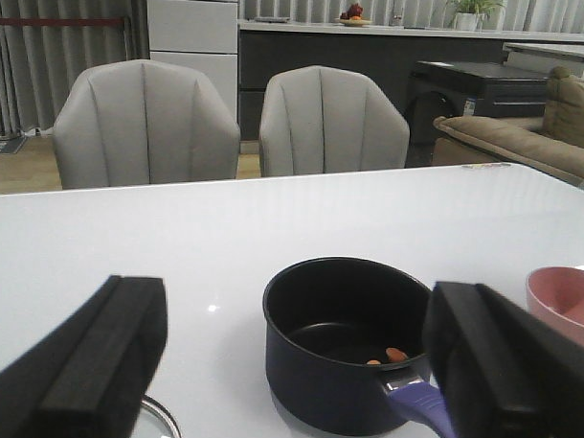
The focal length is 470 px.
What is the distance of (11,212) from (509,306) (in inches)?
33.44

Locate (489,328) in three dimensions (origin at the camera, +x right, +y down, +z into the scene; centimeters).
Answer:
(3.7, 2.0, 8.8)

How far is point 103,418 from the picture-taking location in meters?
0.07

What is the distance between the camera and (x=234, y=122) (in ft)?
4.30

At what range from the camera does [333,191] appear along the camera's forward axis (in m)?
0.94

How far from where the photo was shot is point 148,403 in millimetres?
429

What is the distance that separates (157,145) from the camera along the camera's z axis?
134.5 cm

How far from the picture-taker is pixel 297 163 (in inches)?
56.63

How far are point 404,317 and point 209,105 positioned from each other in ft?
3.23

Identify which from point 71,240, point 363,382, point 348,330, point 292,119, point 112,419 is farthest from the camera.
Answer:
point 292,119

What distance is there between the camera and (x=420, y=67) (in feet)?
7.70

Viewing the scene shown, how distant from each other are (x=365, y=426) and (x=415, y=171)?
2.515 ft

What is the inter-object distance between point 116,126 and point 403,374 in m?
1.13

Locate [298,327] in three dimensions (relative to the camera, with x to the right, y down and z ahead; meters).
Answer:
(0.007, 0.119, 0.524)

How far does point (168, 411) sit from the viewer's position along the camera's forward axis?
419 millimetres

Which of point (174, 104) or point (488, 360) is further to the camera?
point (174, 104)

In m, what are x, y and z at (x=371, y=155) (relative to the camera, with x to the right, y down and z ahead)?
(0.250, -0.198, 1.461)

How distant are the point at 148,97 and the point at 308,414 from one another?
1.13 m

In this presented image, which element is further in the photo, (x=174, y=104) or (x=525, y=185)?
(x=174, y=104)

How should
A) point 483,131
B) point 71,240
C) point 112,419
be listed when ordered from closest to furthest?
1. point 112,419
2. point 71,240
3. point 483,131

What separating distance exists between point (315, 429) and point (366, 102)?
1.18 metres

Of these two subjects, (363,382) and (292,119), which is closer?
(363,382)

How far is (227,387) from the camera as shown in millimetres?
456
